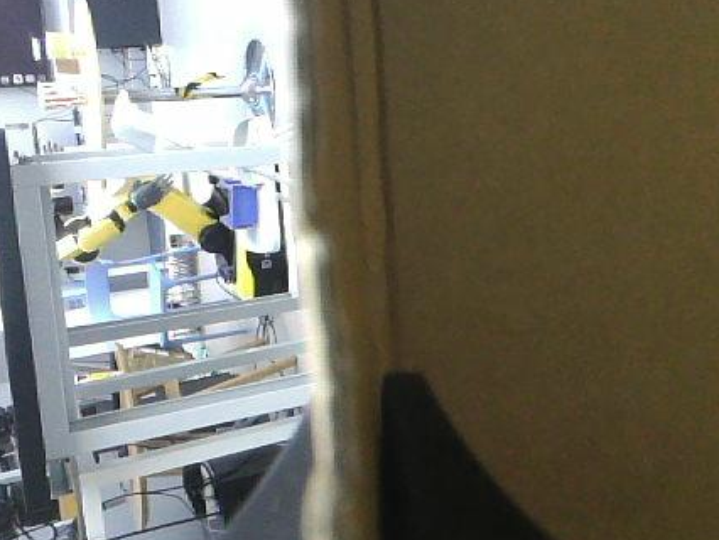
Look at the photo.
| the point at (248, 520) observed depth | 0.08 m |
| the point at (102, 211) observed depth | 3.04 m |
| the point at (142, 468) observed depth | 1.79 m |
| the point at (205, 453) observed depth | 2.07 m |
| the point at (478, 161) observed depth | 0.17 m |
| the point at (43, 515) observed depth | 1.58 m |
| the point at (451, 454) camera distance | 0.09 m |
